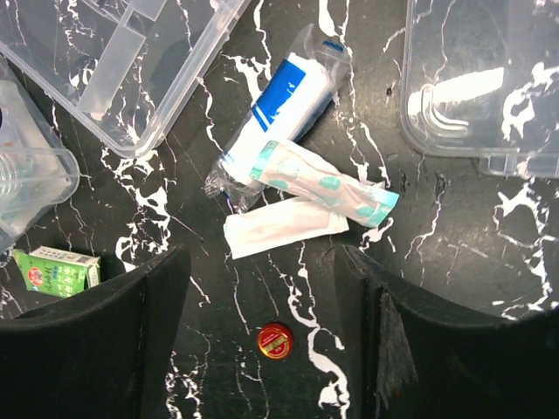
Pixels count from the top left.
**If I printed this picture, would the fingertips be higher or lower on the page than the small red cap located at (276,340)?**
In the picture, the fingertips appear higher than the small red cap located at (276,340).

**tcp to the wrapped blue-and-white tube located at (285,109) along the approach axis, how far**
Around 9 cm forward.

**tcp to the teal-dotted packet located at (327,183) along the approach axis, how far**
Around 6 cm forward.

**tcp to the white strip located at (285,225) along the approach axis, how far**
Around 6 cm forward.

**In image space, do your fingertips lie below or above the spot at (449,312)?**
The fingertips appear above the spot at (449,312) in the camera image.

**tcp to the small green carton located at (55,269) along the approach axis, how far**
Around 6 cm forward.

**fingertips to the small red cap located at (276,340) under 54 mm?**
No.

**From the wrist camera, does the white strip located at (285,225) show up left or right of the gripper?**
Hmm, right.

